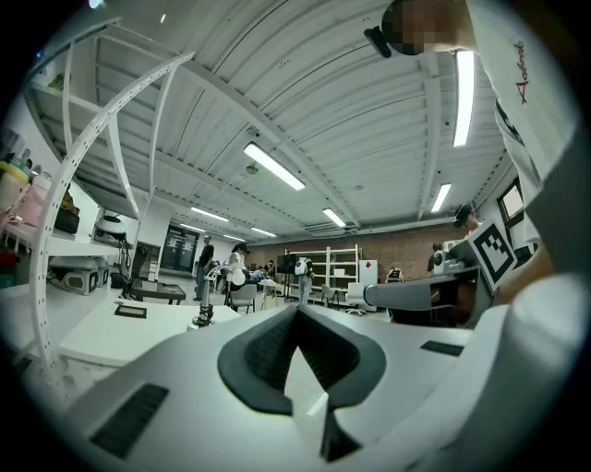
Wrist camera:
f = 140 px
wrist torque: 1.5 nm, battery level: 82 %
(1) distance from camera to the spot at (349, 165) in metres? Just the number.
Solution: 2.23
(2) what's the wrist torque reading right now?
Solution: 1.5 nm
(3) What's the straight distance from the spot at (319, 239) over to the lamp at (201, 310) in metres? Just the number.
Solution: 5.27
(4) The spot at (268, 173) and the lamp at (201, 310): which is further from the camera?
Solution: spot at (268, 173)
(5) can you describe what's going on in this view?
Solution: it's a wide fisheye view of a busy indoor workspace with a white ribbed ceiling and bright tube lights. there are shelves on the left, more shelving by a brown wall at the back, and several people standing or sitting around. a gripper's dark-edged jaws fill the bottom middle.
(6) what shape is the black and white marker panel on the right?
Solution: it's roughly square, though it looks tilted.
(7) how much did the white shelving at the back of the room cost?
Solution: i can't tell its price from a photo.
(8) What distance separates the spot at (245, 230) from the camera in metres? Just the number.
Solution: 5.64
